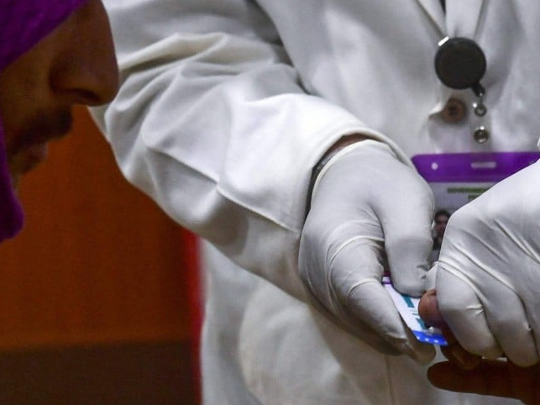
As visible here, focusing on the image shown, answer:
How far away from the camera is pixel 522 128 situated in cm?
117

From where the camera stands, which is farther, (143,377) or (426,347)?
(143,377)

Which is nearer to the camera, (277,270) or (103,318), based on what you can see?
(277,270)

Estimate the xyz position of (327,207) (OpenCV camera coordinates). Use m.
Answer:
(0.05, 0.00, 1.09)

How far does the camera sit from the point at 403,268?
1.07m

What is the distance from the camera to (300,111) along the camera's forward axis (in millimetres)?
1167

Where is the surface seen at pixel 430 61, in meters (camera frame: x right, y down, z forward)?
(0.15, -0.13, 1.19)

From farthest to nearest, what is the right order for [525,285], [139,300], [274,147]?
[139,300], [274,147], [525,285]

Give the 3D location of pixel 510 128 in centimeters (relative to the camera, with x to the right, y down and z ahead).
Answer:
(22, -7, 117)

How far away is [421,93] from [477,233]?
0.28 m

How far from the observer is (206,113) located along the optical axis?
1241mm

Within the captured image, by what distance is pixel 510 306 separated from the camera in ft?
3.10

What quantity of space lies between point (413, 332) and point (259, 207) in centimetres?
21

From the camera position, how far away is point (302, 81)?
1.28 m

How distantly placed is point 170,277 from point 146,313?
10 cm

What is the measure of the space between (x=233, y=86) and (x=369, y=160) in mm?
182

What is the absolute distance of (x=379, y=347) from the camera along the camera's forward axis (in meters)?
1.08

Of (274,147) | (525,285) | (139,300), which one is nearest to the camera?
(525,285)

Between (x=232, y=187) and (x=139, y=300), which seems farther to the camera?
(x=139, y=300)

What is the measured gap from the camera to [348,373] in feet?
4.03

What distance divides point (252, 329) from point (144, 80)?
26cm

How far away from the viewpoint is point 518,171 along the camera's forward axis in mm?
1036

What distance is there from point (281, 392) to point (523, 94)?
363 millimetres
